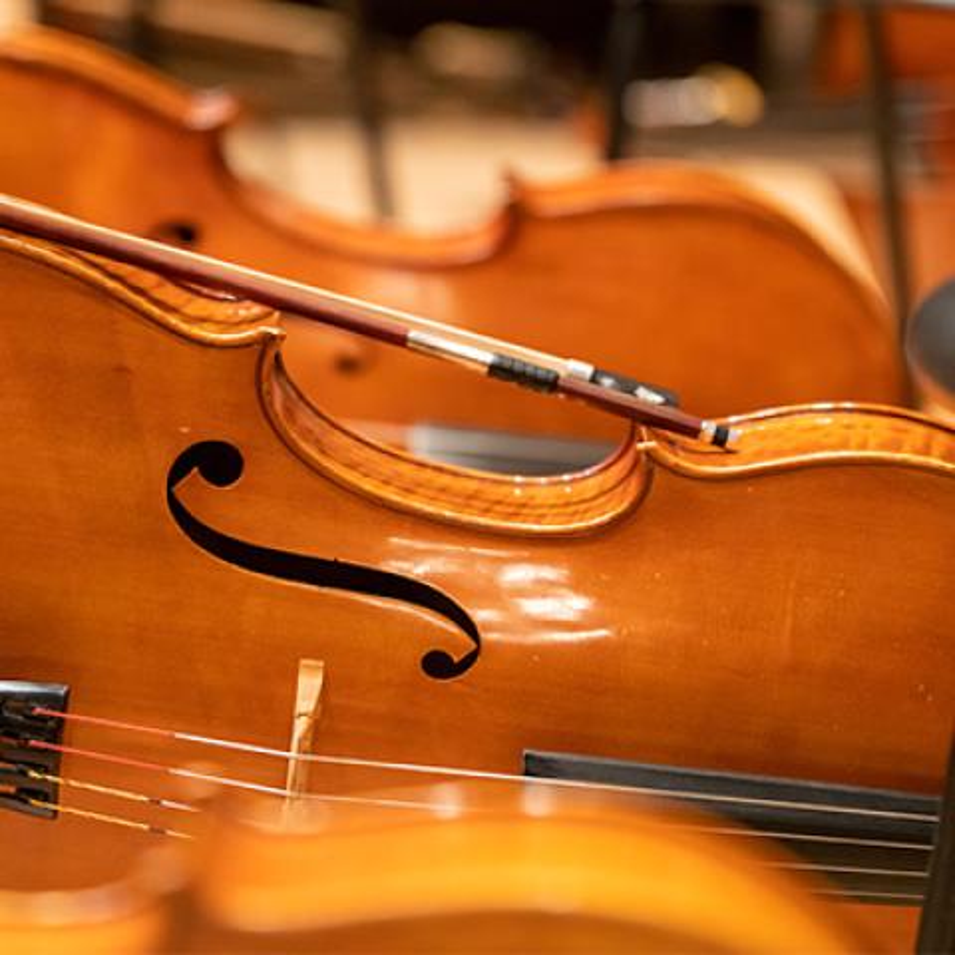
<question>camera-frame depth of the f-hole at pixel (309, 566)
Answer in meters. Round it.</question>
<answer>1.06 meters.</answer>
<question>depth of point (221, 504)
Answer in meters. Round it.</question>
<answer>1.06 meters.</answer>
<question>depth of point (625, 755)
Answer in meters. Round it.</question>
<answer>1.07 meters.</answer>
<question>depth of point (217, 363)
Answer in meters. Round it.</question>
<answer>1.04 meters.</answer>
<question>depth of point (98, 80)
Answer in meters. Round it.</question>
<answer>1.39 meters.</answer>
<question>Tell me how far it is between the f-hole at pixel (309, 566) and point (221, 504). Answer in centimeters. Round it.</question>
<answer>4 centimeters.</answer>
